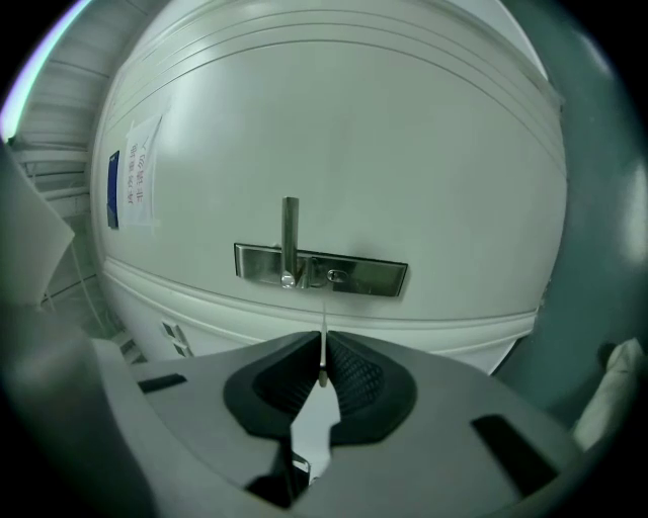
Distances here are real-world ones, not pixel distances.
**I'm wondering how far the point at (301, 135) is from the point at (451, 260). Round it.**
36 cm

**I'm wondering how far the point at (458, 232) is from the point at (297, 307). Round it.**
35 cm

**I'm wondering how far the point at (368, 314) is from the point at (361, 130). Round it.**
34 cm

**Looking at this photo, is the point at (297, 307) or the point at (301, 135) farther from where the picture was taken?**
The point at (297, 307)

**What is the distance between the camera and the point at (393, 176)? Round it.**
22 cm

